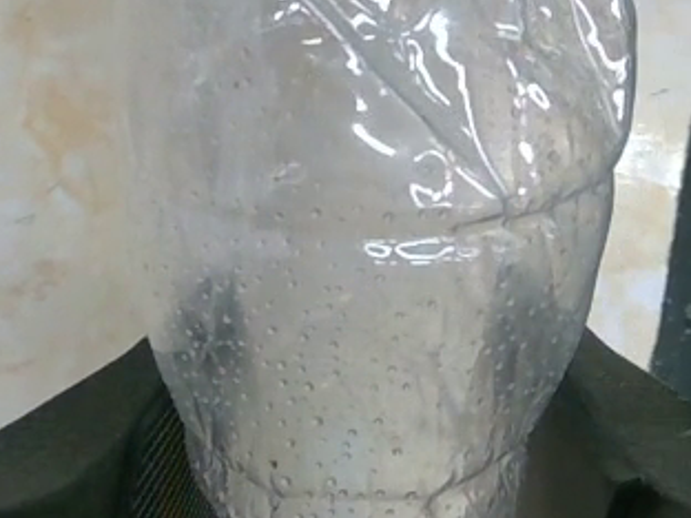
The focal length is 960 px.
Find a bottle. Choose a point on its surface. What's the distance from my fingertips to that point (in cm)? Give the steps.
Where the fingertips would meet: pixel (369, 293), depth ~ 14.9 cm
Bottle: pixel (384, 14), depth ~ 8.7 cm
Forward = object depth - fingertip depth = 8.7 - 14.9 = -6.2 cm
Right of the fingertips ~ 0.1 cm
Down from the fingertips ~ -3.3 cm
Straight-line distance = sqrt(forward**2 + right**2 + down**2) = sqrt((-6.2)**2 + 0.1**2 + (-3.3)**2) = 7.0 cm
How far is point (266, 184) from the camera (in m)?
0.087
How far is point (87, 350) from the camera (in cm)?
25.2
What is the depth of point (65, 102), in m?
0.267
